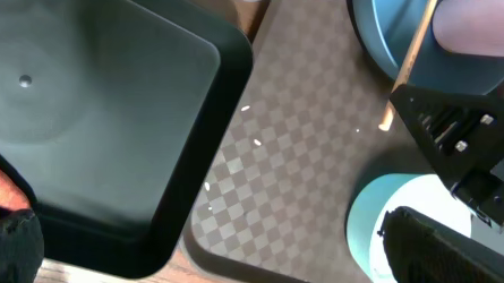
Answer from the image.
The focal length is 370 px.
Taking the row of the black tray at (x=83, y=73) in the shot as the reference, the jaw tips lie below it.
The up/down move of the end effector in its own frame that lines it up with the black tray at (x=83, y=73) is 1.1 in down.
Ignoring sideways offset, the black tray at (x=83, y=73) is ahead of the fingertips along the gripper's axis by 6.8 in.
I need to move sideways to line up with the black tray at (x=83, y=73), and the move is 3.5 in to the left.
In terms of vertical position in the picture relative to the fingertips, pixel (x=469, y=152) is further up.
